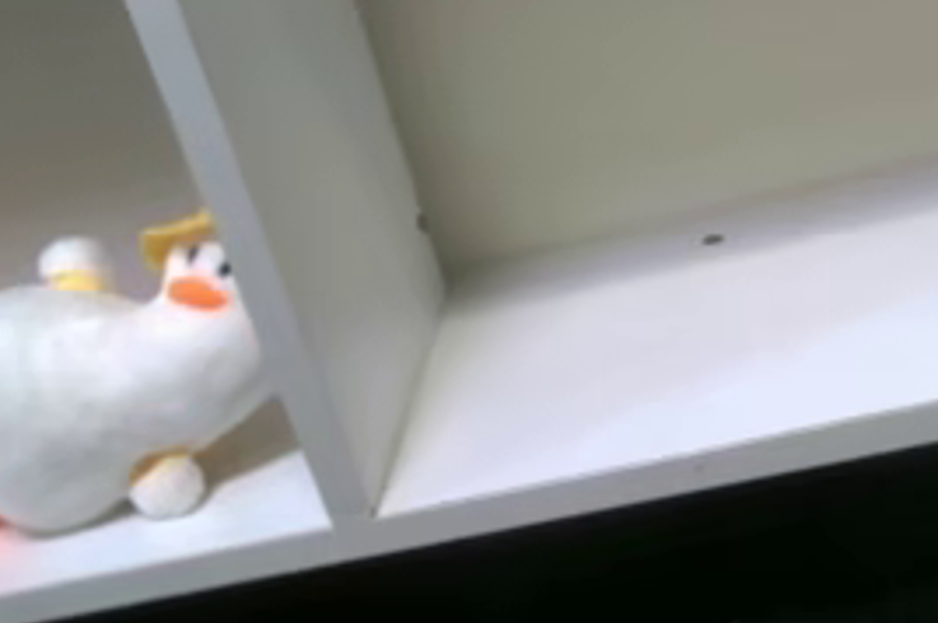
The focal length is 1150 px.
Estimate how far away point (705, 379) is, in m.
0.35
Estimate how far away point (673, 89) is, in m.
0.45
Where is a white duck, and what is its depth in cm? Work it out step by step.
Location: (92, 383)
Edges: (3, 292), (54, 529)
Apparent span = sqrt((54 - 3)**2 + (529 - 292)**2) = 242 px
True span ~ 7.4 cm
Distance = focal length * true span / apparent span = 1150 * 7.4 / 242 = 35.2 cm
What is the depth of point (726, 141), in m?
0.46
